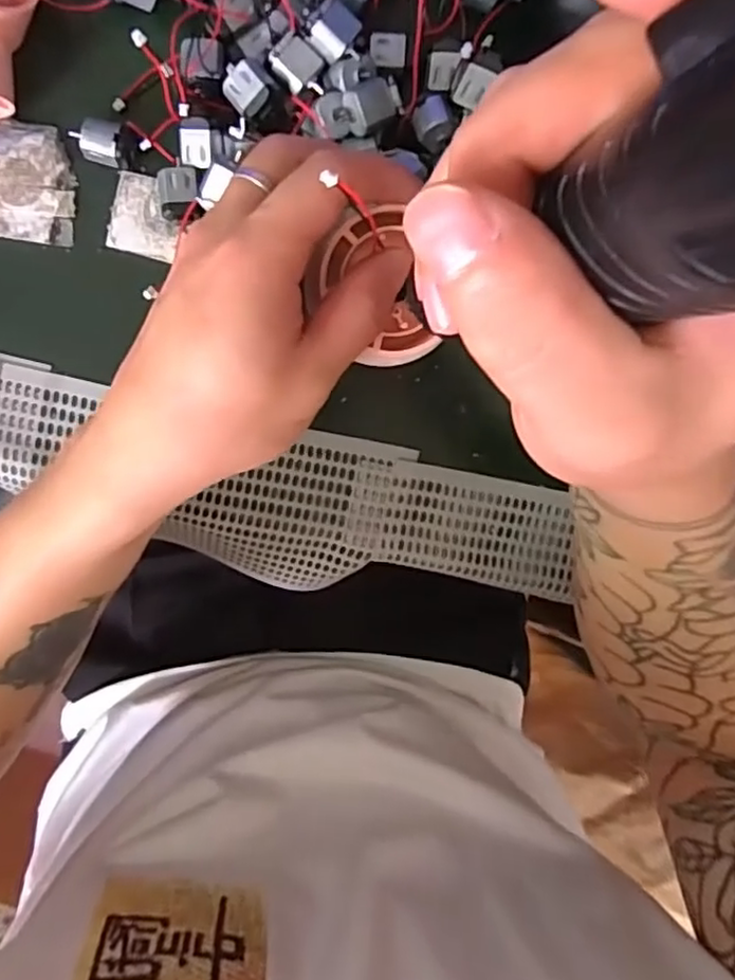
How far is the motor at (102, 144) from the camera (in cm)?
31.3
